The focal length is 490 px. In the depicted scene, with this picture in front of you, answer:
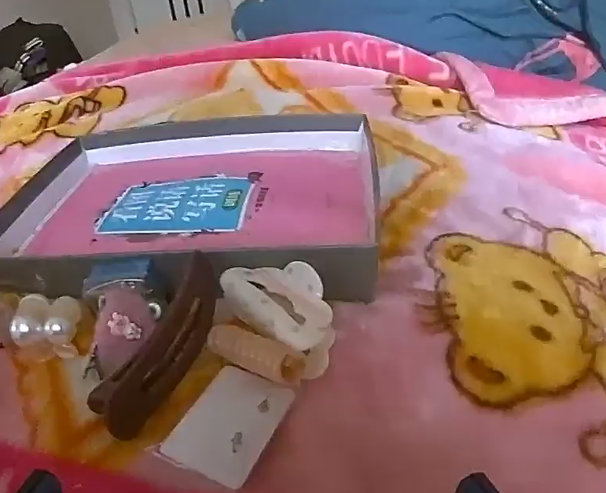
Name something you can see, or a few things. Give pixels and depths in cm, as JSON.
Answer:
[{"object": "pink blanket", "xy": [420, 440], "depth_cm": 20.4}, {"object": "grey box", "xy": [329, 272], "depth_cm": 28.2}]

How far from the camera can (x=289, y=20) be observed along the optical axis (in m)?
0.77

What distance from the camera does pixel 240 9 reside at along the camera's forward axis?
3.309 ft

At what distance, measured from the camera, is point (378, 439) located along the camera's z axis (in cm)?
20.7

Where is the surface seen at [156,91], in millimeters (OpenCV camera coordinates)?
(-217, -246, 695)

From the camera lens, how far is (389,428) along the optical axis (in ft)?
0.69

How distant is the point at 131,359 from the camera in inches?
8.69

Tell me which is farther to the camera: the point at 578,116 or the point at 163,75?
the point at 163,75

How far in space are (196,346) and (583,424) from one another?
20.6 centimetres

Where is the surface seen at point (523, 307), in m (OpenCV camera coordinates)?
(0.137, 0.032, 0.276)

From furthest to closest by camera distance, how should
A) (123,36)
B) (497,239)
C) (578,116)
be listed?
(123,36)
(578,116)
(497,239)

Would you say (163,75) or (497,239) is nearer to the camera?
(497,239)

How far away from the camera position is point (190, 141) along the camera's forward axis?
485 millimetres

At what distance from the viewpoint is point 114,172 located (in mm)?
481

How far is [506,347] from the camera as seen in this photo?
250 mm

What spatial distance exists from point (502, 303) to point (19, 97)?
791mm

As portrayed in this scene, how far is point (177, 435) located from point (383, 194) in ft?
0.89

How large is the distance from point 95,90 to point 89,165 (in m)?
0.27
